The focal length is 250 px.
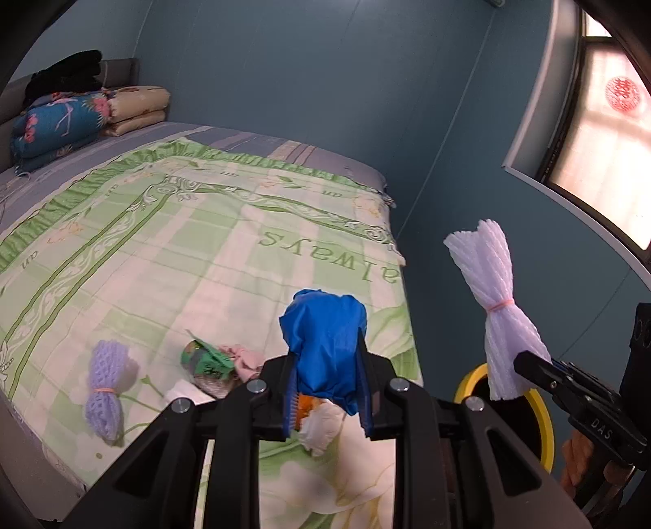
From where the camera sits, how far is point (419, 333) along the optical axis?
3.541 ft

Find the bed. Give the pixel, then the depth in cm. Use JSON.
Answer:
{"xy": [162, 244], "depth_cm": 44.0}

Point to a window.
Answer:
(602, 134)

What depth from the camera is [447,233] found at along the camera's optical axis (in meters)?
1.11

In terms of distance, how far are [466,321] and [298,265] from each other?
25.25 inches

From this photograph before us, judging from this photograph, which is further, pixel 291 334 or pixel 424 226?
pixel 424 226

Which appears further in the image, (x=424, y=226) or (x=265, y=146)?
(x=424, y=226)

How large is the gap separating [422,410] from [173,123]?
2.12 meters

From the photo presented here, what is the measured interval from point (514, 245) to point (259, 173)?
88.3 centimetres

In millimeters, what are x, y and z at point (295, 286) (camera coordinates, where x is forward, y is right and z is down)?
(463, -56, 18)

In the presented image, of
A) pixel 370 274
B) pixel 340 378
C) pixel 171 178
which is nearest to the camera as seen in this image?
pixel 340 378

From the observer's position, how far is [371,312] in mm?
464

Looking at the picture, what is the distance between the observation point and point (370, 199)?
32.74 inches

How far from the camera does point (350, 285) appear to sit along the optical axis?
0.51 meters

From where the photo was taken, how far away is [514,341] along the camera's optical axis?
0.14 m

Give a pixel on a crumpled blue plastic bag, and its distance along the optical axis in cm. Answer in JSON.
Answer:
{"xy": [325, 346], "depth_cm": 9.7}

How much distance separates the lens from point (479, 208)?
34.28 inches

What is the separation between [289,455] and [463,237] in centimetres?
29.0

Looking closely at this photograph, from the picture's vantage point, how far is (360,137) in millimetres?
1466

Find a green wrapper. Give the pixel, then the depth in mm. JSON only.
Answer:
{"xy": [205, 360], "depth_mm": 242}

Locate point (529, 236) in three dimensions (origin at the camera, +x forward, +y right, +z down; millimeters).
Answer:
(556, 610, -120)

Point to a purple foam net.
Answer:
(104, 390)
